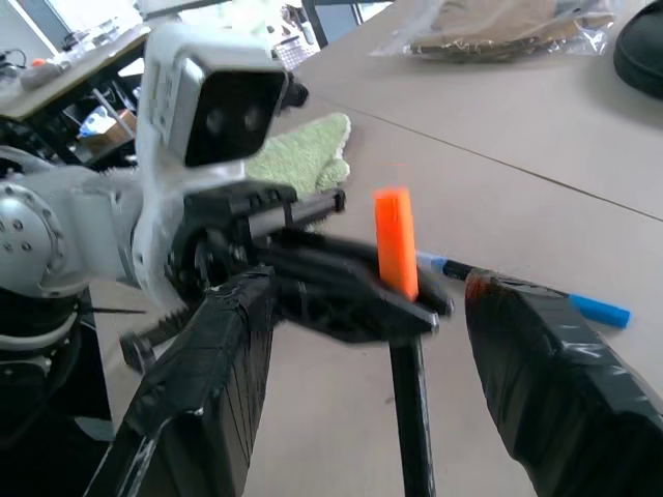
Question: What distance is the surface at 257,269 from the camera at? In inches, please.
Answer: Maybe 4.1 in.

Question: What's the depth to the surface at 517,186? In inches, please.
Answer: About 12.7 in.

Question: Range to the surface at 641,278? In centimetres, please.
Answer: 23.8 cm or so.

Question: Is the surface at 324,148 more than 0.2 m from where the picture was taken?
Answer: yep

